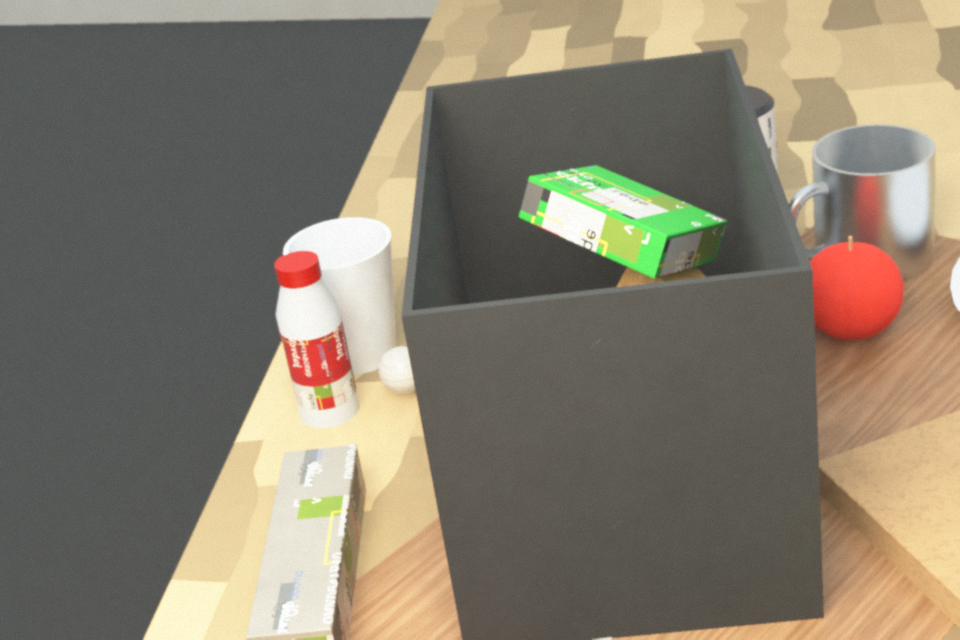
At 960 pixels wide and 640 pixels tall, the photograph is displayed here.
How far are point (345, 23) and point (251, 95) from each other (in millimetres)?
452

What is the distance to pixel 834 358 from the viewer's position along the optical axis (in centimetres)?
107.3

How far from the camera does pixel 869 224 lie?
3.688ft

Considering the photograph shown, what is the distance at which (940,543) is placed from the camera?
86.0 cm

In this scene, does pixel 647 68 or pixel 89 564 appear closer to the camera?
pixel 647 68

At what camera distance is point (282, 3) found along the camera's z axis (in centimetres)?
392.8

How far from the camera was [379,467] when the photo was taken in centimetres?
103.6

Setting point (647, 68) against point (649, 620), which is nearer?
point (649, 620)

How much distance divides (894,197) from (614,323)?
0.431 m

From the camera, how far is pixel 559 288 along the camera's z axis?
3.567 ft

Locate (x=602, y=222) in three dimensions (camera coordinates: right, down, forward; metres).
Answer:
(0.071, -0.056, 0.895)

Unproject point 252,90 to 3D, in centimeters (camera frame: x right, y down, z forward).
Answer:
(-52.1, -52.6, 354.7)

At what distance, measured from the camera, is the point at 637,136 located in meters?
1.028

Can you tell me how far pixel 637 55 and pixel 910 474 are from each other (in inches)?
31.25

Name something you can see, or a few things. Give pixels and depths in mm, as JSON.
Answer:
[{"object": "box", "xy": [622, 220], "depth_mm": 887}]

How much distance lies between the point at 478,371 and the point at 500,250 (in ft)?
1.010

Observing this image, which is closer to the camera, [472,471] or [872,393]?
[472,471]

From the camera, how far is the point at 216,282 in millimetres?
2745
